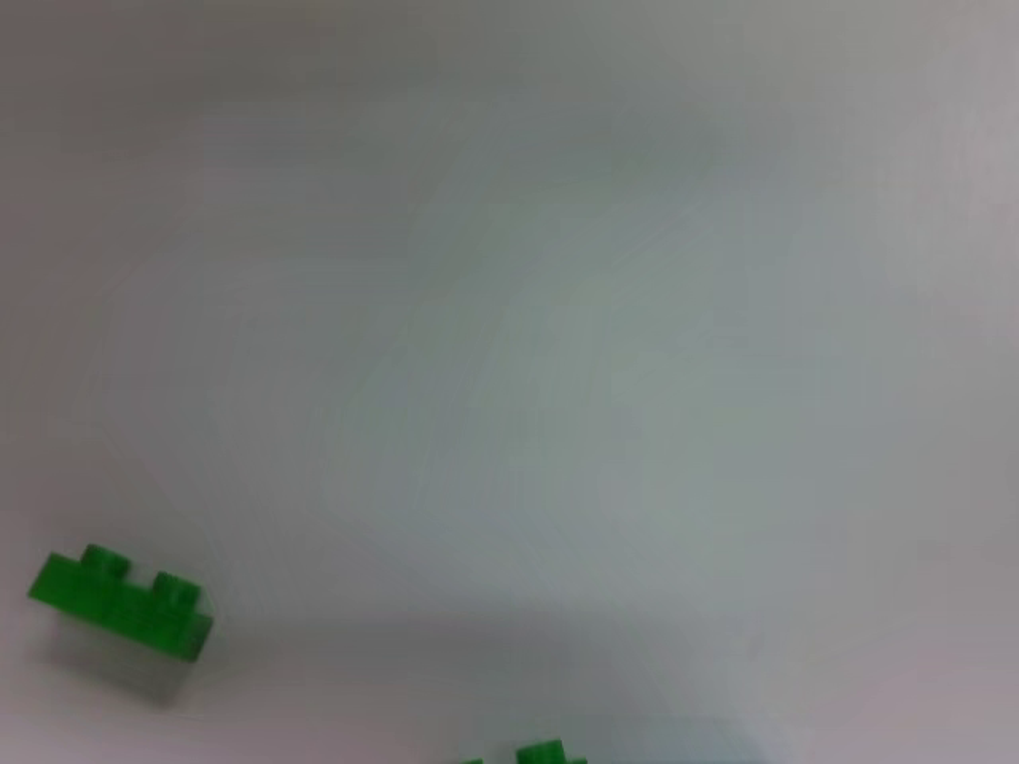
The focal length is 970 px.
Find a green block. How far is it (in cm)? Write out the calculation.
Location: (86, 588)
Endpoints: (44, 565), (209, 630)
Size in the image = sqrt((209 - 44)^2 + (630 - 565)^2) = 177 px
True size: about 3.4 cm
Depth = focal length * true size / size in the image = 970 * 3.4 / 177 = 18.6 cm
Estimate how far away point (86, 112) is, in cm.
24.1
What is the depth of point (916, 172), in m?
0.240
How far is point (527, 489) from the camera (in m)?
0.212
